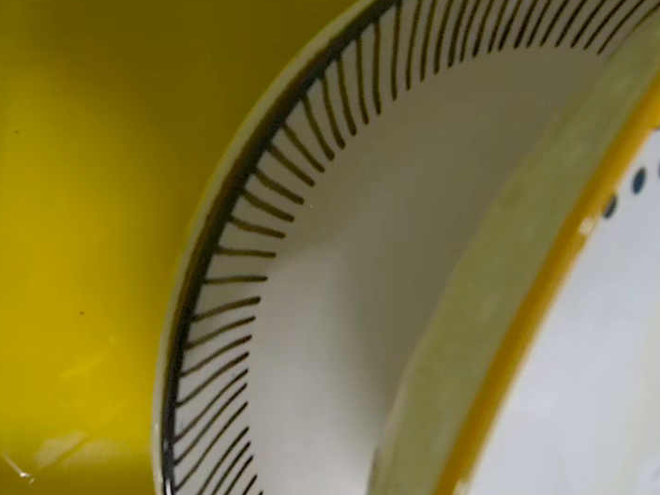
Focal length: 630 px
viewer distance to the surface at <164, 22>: 15 centimetres
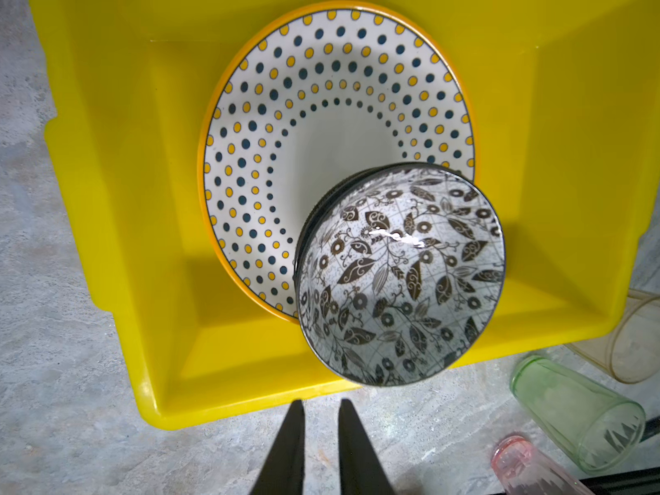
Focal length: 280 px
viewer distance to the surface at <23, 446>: 24 centimetres
